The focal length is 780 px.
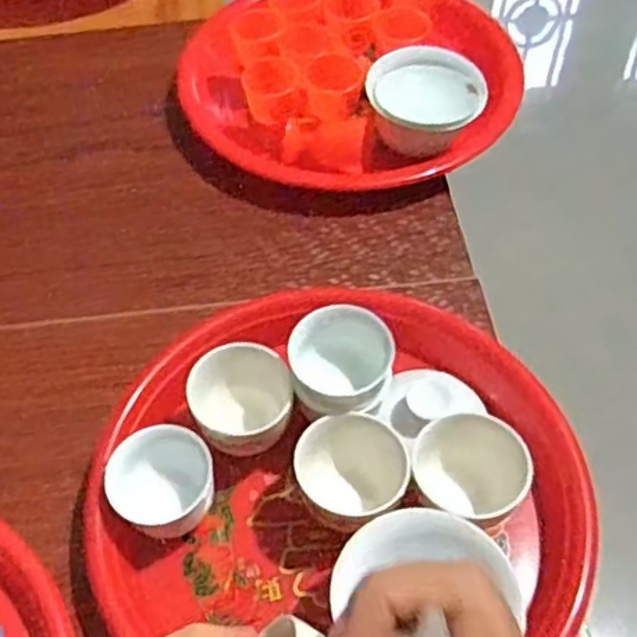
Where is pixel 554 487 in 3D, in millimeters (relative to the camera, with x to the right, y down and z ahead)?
(122, 88, 416)

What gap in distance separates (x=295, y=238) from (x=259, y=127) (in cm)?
9.3

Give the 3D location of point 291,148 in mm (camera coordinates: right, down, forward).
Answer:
(-20, -121, 562)

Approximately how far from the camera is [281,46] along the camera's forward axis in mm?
566

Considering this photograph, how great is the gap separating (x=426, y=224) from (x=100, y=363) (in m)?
0.236

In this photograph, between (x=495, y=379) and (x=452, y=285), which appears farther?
(x=452, y=285)

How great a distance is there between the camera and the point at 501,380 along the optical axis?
0.450m

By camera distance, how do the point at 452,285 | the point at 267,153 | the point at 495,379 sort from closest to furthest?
the point at 495,379
the point at 452,285
the point at 267,153

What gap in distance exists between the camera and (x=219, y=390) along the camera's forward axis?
0.438 m

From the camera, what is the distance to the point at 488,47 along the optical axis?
60.2 cm

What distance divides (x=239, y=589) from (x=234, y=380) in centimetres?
11.8

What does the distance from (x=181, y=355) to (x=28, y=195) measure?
0.217 meters

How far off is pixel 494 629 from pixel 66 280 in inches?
15.29

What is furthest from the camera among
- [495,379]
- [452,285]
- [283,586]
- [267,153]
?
[267,153]

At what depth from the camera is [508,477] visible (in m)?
0.403

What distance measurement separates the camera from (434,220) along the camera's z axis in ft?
1.788

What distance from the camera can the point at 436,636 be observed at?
227 mm

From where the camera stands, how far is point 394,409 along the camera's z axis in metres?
0.441

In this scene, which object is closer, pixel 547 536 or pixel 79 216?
pixel 547 536

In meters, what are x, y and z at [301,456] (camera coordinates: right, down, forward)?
(-0.009, 0.069, 0.392)

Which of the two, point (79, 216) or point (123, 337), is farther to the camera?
point (79, 216)

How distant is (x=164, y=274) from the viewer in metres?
0.525

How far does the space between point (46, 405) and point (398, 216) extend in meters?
0.265
